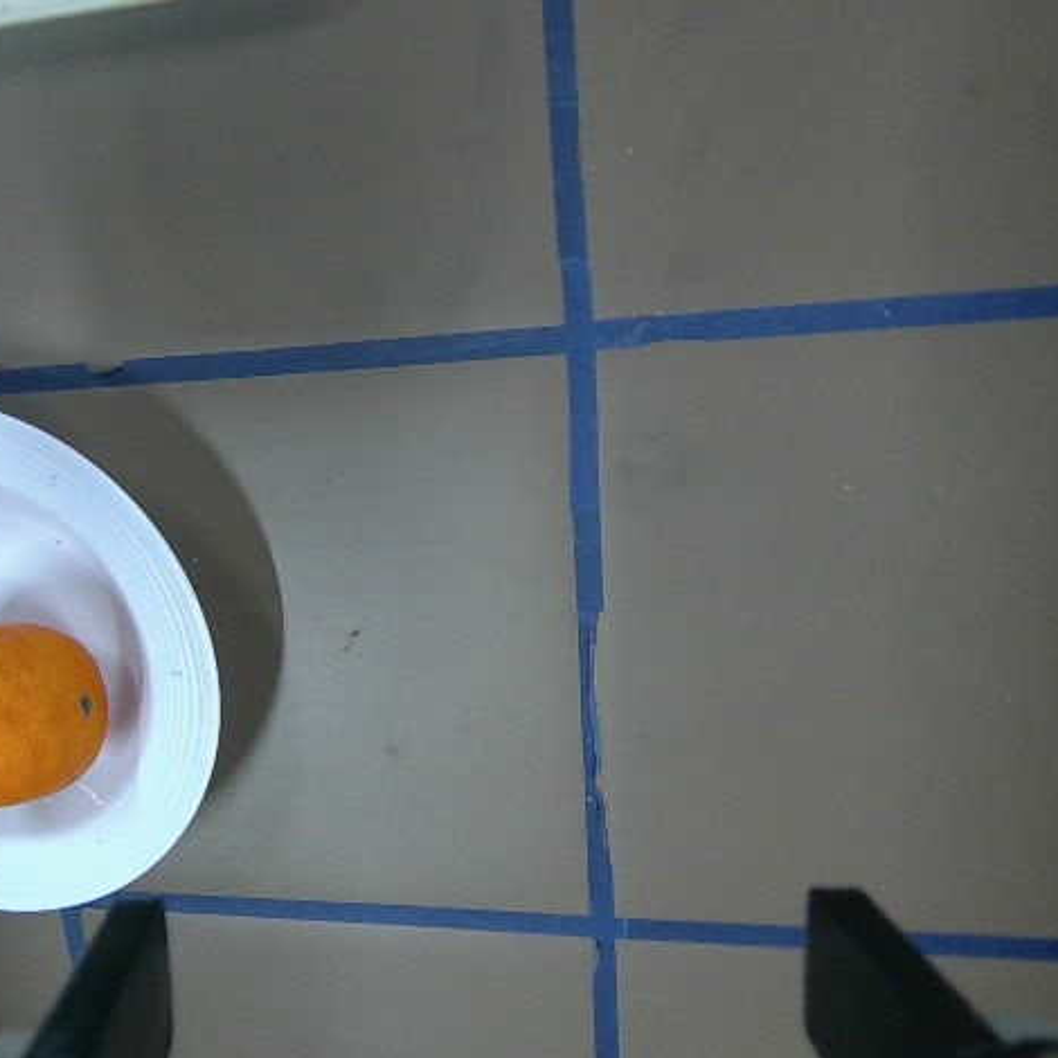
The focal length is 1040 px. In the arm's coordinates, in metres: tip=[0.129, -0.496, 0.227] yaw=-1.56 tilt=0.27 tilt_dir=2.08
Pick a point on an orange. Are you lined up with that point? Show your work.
Orange: at (5, 698)
Going straight down, the gripper lands at: (590, 558)
Error right in the image ~ -0.208 m
Error up in the image ~ -0.047 m
Image right, in the arm's axes = (cos(yaw), sin(yaw)) = (cos(-1.56), sin(-1.56)) = (0.011, -1.000)
Image up, in the arm's axes = (-sin(yaw), cos(yaw)) = (1.000, 0.011)
Move = error right * image right + error up * image up = -0.208 * (0.011, -1.000) + (-0.047) * (1.000, 0.011) = (-0.049, 0.207) m
Goal = tip + move = (0.129, -0.496) + (-0.049, 0.207) = (0.080, -0.289) m
Distance to move = sqrt((-0.049)**2 + 0.207**2) = 0.213 m
Lined up (within 0.02 m)? 0.213 >= 0.02, so no
